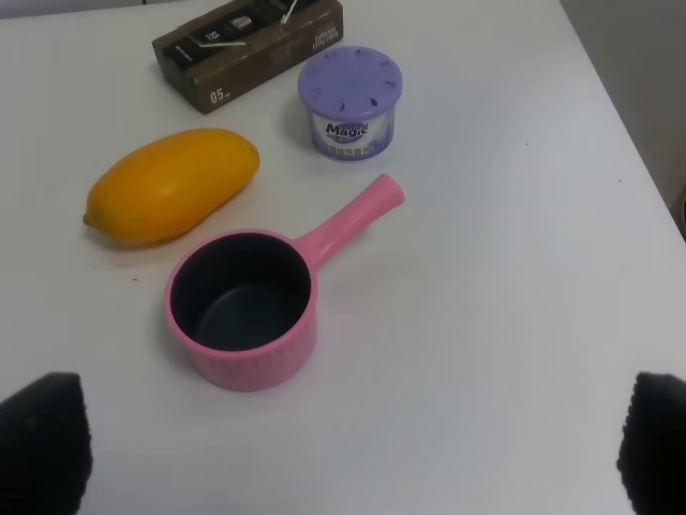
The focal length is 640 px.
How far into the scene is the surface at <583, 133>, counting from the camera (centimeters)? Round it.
51 centimeters
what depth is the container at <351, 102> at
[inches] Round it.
18 inches
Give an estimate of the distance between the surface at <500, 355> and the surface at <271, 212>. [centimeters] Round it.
19 centimeters
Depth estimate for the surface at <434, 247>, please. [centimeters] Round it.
45 centimeters
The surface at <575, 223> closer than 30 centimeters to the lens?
no
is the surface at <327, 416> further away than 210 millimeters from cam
yes
